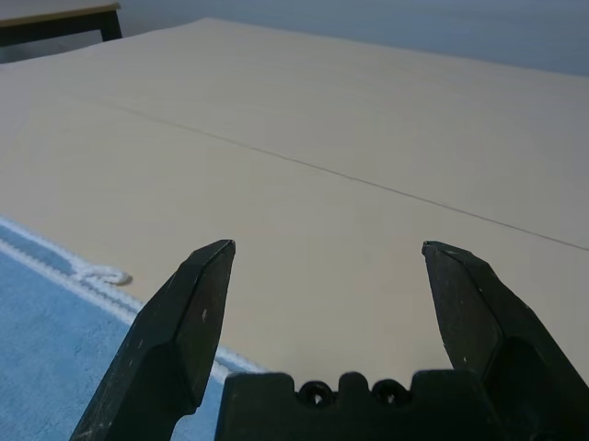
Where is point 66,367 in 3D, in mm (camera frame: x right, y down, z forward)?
(-125, 83, 202)

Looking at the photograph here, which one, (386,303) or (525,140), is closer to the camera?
(386,303)

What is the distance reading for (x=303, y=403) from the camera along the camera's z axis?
0.209 ft

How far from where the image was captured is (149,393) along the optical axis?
0.073 metres

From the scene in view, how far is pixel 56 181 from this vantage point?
1.219 feet

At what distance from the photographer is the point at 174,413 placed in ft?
0.270

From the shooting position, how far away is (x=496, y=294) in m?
0.086

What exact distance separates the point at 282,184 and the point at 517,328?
31.8 centimetres

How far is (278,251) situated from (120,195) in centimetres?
17.5

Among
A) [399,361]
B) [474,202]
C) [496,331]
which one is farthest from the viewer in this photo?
[474,202]

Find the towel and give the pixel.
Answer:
[36,302]

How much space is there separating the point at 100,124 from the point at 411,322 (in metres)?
0.451

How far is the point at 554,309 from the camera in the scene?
266 millimetres

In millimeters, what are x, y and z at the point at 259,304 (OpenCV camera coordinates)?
(-21, 59, 259)

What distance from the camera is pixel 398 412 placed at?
6.0cm

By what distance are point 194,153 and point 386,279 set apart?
26.6cm

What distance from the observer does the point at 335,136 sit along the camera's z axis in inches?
18.55

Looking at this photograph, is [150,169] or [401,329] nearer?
[401,329]
